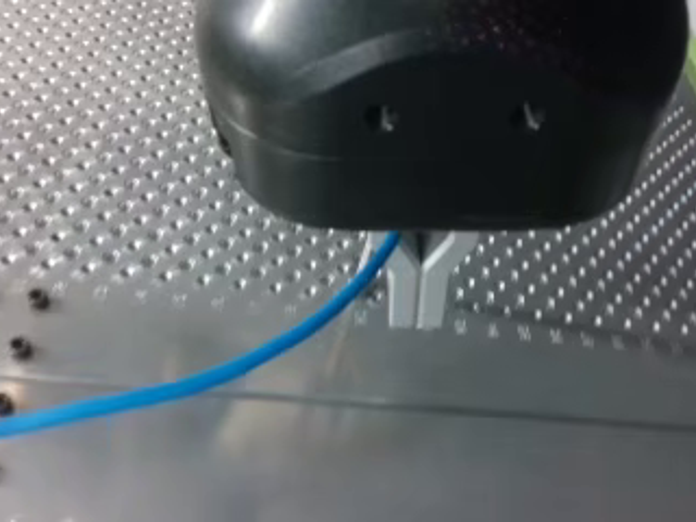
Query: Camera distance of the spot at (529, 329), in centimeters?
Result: The depth is 39.2 centimeters.
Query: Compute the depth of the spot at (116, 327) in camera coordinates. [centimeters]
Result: 34.0 centimeters.
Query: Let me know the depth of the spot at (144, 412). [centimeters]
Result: The spot at (144, 412) sits about 31.1 centimeters away.
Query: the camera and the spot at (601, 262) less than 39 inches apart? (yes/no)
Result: yes
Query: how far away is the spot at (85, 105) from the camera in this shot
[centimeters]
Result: 45.0 centimeters, roughly.
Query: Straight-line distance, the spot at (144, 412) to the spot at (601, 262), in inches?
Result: Approximately 12.1 inches.
